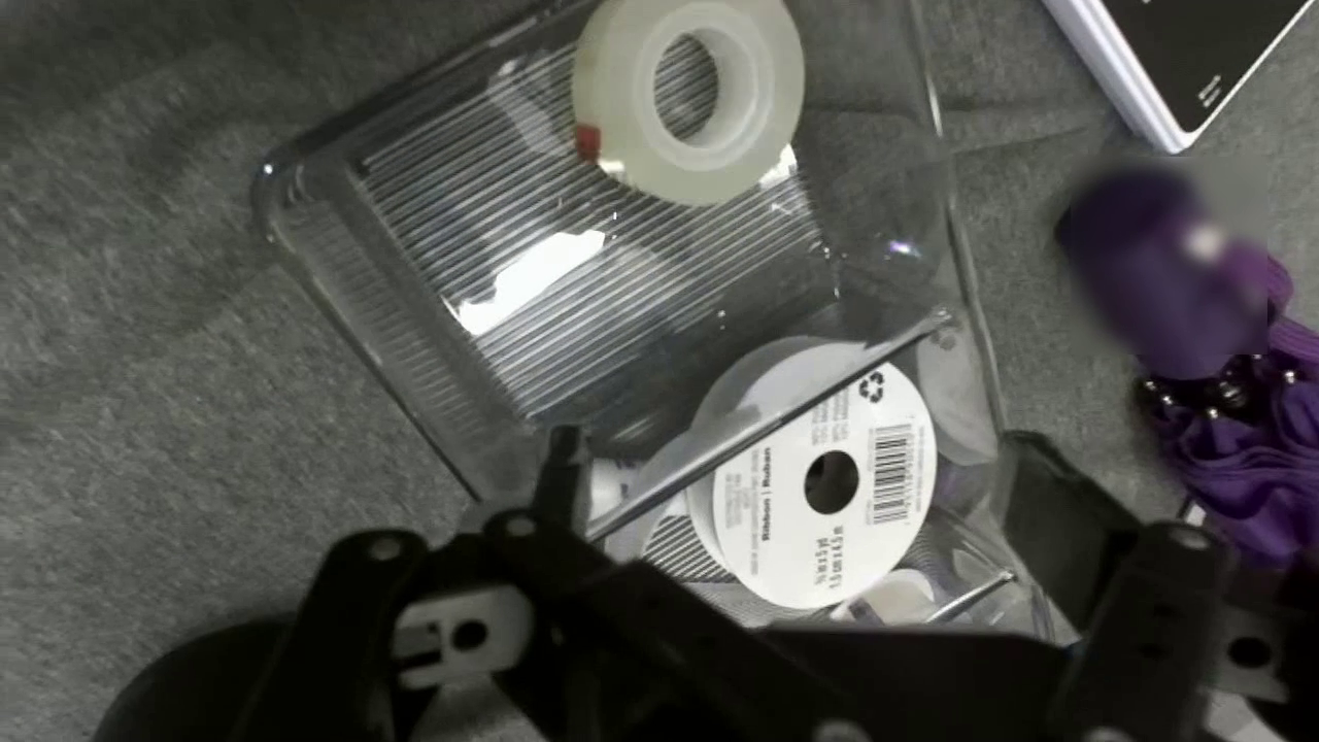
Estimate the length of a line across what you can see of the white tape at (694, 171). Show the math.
Physical size ~ 6.0 cm
Opposite edges: (574, 102), (802, 102)
Size in the image = 802 - 574 = 228 px
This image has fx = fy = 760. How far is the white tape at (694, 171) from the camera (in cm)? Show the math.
Depth = focal length * physical size / size in the image = 760 * 6.0 / 228 = 20.0 cm
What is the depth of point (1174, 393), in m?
0.306
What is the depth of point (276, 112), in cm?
17.0
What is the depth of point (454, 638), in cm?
11.2
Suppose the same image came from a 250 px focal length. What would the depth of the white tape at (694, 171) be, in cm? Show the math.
Depth = focal length * physical size / size in the image = 250 * 6.0 / 228 = 6.6 cm
